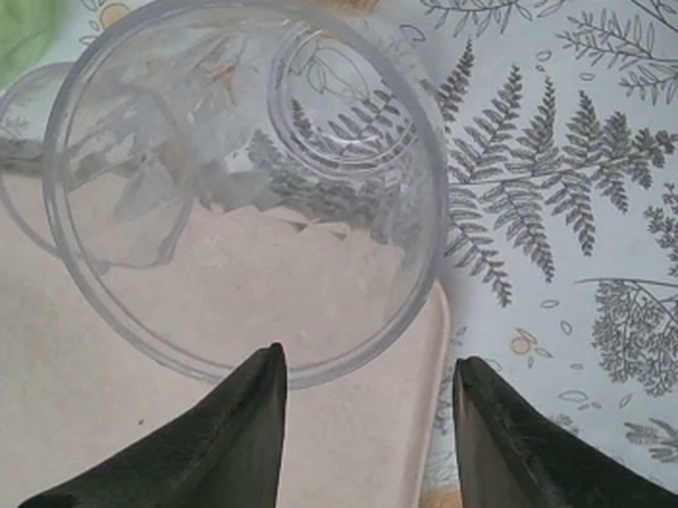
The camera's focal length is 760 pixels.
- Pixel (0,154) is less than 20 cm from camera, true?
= no
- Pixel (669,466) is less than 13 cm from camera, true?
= no
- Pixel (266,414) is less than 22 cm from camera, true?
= yes
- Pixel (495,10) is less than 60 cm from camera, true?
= yes
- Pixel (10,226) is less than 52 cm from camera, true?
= yes
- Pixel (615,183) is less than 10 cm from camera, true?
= no
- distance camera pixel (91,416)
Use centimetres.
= 35.0
